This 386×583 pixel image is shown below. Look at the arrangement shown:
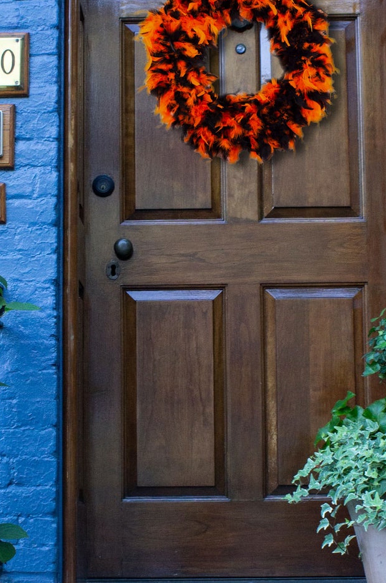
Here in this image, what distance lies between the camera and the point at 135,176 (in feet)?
12.3

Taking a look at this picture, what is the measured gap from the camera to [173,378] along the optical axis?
12.0 ft

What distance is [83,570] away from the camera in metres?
3.44

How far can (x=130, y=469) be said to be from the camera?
11.9 ft

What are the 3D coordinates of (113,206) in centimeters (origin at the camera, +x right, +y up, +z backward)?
(-26, 28, -372)

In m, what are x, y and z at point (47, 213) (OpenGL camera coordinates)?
(-0.44, 0.24, -3.43)

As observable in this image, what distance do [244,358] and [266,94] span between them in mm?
869

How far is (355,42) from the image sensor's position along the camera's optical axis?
3.85 meters

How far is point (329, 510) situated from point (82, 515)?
3.07ft

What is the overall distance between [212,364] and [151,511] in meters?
0.52

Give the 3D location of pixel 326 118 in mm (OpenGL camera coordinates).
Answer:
(442, 571, -3795)

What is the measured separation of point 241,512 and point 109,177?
46.1 inches

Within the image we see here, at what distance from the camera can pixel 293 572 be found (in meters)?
3.56

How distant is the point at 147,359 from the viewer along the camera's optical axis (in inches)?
144

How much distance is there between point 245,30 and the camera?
3.83 metres

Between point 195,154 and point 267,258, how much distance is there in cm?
42

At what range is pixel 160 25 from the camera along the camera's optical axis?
3783 millimetres

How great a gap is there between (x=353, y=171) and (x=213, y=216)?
19.2 inches
